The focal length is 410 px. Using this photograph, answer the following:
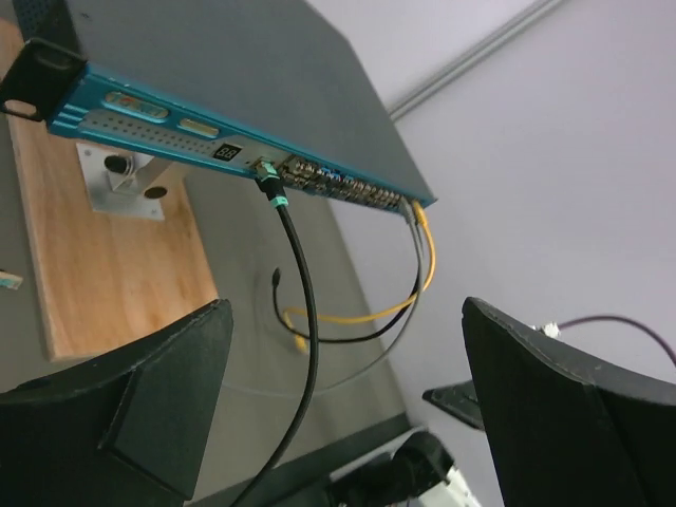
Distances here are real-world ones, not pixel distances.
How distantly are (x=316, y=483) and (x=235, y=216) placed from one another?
446mm

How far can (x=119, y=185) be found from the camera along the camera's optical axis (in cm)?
51.5

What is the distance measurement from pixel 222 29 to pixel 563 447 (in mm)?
308

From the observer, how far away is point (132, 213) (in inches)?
20.85

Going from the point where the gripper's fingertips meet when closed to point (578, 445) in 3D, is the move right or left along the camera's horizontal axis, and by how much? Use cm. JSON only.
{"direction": "right", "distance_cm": 4.1}

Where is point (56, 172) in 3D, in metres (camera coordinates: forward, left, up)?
(0.470, 0.330, 0.094)

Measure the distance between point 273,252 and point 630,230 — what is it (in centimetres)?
68.3

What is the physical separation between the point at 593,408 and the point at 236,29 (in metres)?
0.324

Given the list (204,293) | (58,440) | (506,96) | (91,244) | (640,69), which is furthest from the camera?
(506,96)

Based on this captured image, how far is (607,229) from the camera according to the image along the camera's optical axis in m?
0.803

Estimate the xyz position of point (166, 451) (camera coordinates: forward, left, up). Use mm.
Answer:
(96, 42, -46)

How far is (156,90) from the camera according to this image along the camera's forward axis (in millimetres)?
196

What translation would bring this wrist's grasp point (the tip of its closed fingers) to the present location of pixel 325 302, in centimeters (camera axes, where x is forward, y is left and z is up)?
(69.5, 3.7, -8.0)

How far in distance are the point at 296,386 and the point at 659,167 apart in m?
0.779

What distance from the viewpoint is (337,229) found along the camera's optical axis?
1.054 meters

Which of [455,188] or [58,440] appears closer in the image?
[58,440]

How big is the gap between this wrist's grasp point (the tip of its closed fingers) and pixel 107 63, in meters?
0.147

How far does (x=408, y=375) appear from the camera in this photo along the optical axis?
97.4cm

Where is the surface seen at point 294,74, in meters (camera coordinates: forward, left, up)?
(0.352, 0.042, 0.154)

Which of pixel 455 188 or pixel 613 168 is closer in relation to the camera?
pixel 613 168

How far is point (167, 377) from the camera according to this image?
0.097 meters

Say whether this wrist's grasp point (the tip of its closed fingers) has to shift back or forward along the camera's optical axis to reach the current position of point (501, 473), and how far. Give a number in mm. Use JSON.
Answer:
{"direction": "back", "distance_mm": 38}

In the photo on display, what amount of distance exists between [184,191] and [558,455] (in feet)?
2.100

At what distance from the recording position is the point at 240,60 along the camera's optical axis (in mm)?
282

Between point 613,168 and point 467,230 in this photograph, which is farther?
point 467,230

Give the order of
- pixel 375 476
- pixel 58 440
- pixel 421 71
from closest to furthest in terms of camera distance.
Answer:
pixel 58 440
pixel 375 476
pixel 421 71

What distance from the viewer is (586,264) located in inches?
32.07
